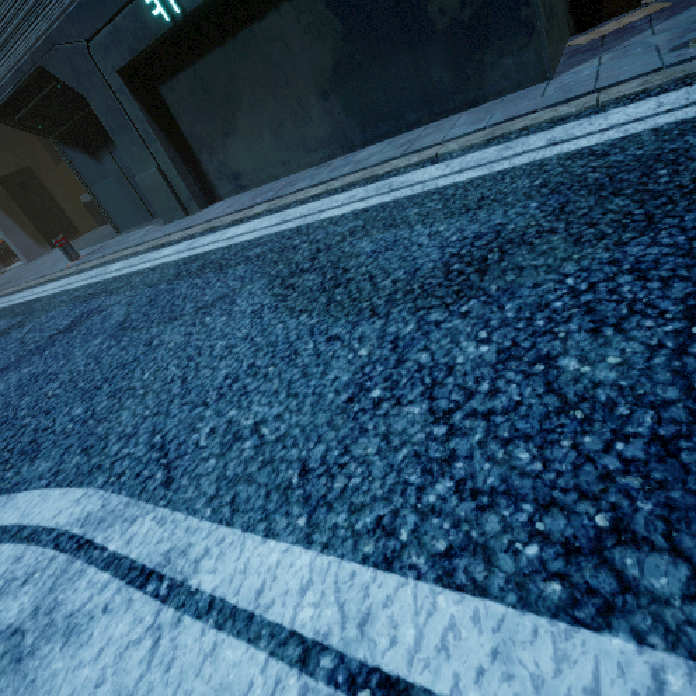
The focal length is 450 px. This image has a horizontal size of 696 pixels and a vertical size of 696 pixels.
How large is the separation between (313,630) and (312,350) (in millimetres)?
1253

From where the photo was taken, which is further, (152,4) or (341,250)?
(152,4)

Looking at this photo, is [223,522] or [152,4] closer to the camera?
[223,522]

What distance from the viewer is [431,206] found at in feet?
9.97

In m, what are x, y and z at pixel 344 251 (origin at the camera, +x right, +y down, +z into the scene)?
(-0.03, -0.66, 3.04)

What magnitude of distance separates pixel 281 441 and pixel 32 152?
17.1 meters

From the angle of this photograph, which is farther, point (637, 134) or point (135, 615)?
point (637, 134)

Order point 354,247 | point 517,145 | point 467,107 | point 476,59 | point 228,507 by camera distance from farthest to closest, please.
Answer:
point 467,107, point 476,59, point 517,145, point 354,247, point 228,507

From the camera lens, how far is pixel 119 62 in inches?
228

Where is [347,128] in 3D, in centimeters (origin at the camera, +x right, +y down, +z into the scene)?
(-2, -272, 541)

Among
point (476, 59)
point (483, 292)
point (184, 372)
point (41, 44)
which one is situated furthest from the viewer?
point (41, 44)

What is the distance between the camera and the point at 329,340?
2.17 m

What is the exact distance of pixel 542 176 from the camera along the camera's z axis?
2684mm

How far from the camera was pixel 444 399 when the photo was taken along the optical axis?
155 centimetres

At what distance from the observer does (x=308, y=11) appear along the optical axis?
4.71 m

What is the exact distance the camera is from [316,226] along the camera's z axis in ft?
12.5

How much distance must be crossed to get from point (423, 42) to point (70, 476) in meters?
4.91

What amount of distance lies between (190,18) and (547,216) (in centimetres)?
539

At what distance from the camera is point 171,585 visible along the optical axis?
4.54 feet

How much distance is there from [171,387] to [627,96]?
3.66 meters

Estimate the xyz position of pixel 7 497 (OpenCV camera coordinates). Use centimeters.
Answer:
(-173, 75, 224)

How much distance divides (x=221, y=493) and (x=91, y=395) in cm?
175

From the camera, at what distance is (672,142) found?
92.2 inches
